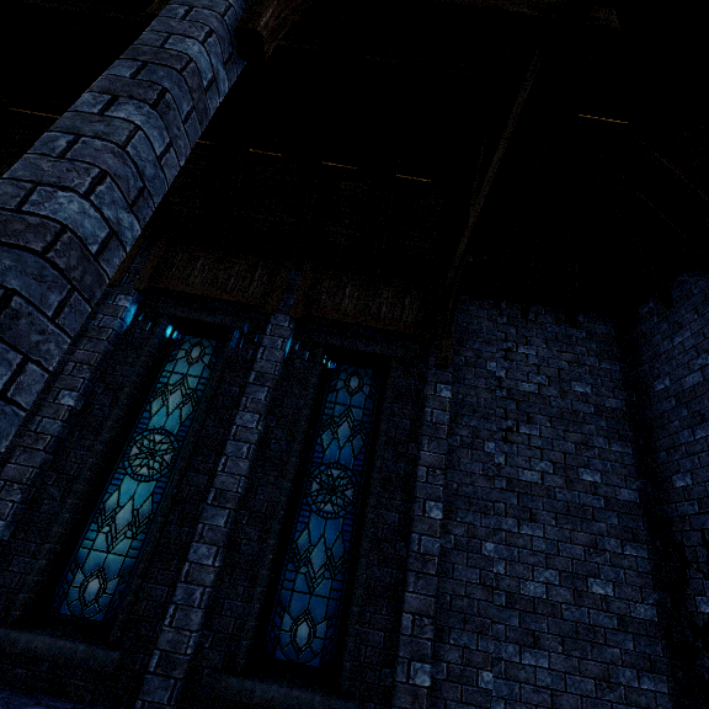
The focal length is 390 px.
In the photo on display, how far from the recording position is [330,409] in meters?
7.03

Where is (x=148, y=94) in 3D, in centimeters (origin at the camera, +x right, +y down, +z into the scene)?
(-127, -160, 244)

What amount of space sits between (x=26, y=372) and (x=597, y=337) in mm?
8367

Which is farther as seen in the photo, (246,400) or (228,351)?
(228,351)

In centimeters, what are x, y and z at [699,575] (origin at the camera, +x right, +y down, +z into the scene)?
(452, 290, 509)

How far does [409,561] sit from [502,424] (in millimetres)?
2666

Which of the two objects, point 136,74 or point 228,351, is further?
point 228,351

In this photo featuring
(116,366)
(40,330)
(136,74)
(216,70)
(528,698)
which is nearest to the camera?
(40,330)

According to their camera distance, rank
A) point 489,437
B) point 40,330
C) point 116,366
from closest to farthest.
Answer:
point 40,330, point 489,437, point 116,366

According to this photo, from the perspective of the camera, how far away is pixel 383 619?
5389 millimetres

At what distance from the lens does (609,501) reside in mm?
6053

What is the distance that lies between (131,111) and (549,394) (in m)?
6.90

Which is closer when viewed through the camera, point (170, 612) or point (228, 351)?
point (170, 612)

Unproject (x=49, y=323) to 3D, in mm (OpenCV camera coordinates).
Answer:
(-1473, -149, 1933)

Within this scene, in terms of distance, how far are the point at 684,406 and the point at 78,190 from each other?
7.57m

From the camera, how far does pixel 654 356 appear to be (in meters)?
6.65

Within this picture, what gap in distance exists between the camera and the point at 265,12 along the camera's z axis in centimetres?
324

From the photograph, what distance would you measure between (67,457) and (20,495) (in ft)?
2.34

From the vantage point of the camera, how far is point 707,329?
223 inches

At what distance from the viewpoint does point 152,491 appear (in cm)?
626

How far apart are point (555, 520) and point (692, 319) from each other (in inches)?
147

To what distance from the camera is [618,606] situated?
5400 millimetres

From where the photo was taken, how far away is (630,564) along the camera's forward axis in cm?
565
